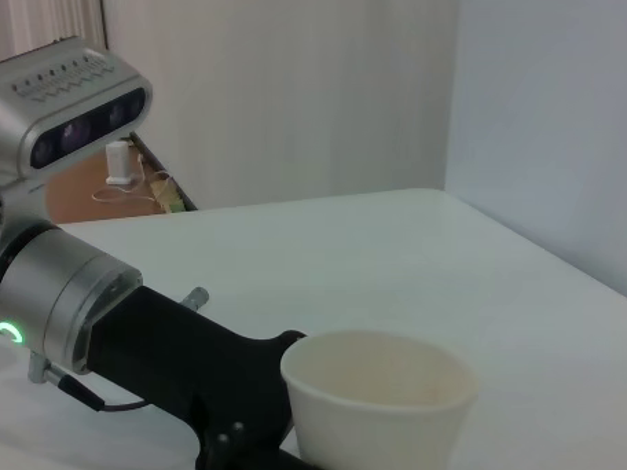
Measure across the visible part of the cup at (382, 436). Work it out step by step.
Actual span ≈ 6.5 cm
Endpoints: (301, 455), (463, 419)
Apparent span = √((463 − 301)² + (455 − 419)²) = 166 px
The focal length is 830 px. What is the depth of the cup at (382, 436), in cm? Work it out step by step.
Depth = focal length × actual span ÷ apparent span = 830 × 6.5 ÷ 166 = 32.5 cm
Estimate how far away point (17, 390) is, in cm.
45.9
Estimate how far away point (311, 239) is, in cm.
67.2
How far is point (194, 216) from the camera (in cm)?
71.0
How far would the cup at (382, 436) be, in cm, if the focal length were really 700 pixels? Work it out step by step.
Depth = focal length × actual span ÷ apparent span = 700 × 6.5 ÷ 166 = 27.4 cm
